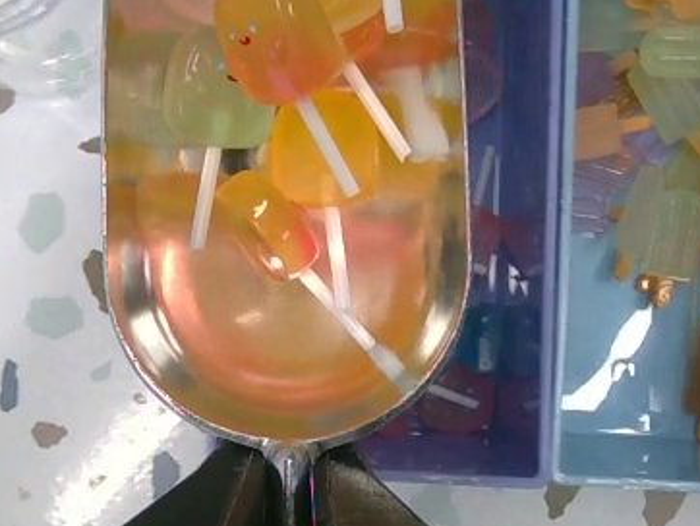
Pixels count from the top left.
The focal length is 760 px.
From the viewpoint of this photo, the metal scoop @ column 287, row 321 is 4.7 inches away.
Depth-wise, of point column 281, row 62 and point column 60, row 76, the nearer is point column 281, row 62.
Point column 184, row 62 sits 4.9 inches from the camera.
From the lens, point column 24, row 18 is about 9.7 inches away.
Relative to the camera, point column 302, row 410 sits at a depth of 4.6 inches.
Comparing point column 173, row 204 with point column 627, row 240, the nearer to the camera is point column 173, row 204.
